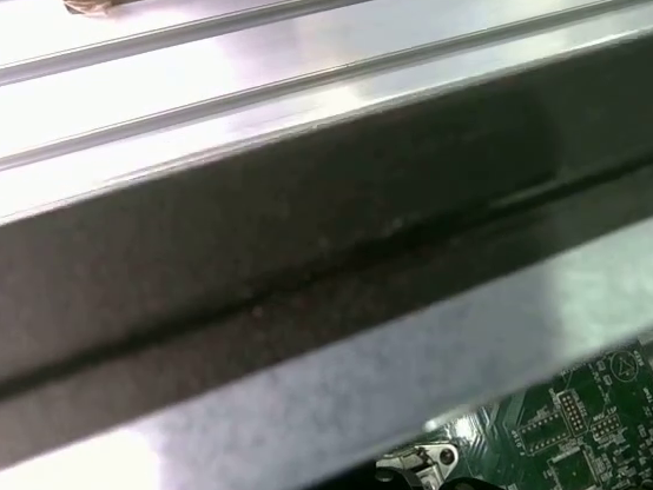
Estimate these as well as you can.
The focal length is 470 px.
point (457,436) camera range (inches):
7
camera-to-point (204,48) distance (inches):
9
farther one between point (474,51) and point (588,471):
point (474,51)
